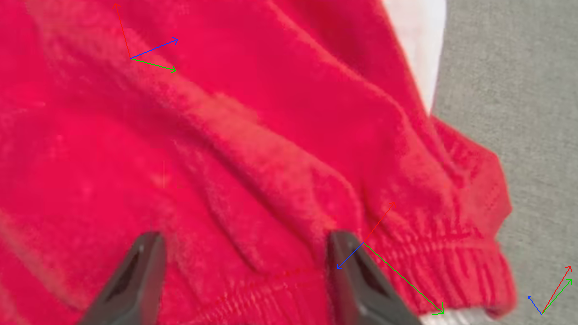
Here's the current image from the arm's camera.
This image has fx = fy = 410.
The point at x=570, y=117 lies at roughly 22 centimeters from the camera.
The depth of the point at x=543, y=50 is 24 centimeters.
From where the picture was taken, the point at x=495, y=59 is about 22 centimeters away.
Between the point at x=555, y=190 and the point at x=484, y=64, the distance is 7 centimeters.
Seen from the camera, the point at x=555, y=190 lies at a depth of 20 centimeters.
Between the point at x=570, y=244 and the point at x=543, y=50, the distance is 11 centimeters.
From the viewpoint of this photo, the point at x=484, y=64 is 22 centimeters away.
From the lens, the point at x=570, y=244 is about 19 centimeters away.
